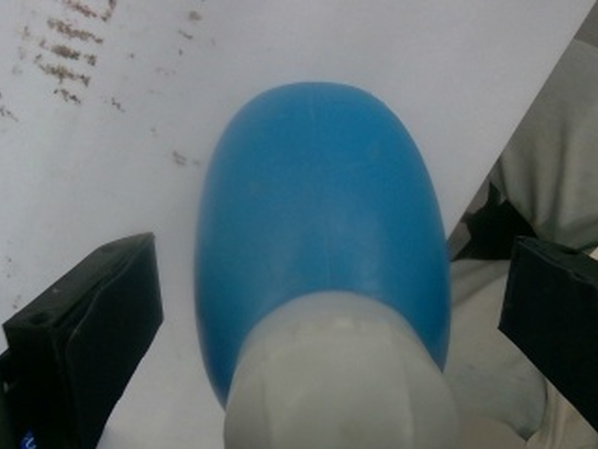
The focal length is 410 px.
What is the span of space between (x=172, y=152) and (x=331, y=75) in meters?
0.10

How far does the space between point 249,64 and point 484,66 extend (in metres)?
0.13

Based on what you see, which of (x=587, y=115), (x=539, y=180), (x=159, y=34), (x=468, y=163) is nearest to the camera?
(x=159, y=34)

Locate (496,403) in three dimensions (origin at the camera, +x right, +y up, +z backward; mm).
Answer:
(192, -175, -398)

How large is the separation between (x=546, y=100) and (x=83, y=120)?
362 millimetres

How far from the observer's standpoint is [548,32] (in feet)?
0.71

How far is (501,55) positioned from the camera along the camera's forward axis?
219mm

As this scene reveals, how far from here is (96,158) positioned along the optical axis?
226 mm

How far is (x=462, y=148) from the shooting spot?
9.15 inches

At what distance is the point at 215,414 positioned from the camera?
0.28 meters

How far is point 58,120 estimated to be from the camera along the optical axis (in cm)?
22.0

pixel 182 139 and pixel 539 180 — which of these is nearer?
pixel 182 139

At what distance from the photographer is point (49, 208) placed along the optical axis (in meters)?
0.23

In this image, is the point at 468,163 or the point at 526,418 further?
the point at 526,418

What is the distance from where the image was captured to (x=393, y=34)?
0.21m

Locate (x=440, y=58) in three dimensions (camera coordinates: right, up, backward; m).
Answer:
(0.076, 0.089, -0.218)

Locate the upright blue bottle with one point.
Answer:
[324, 225]
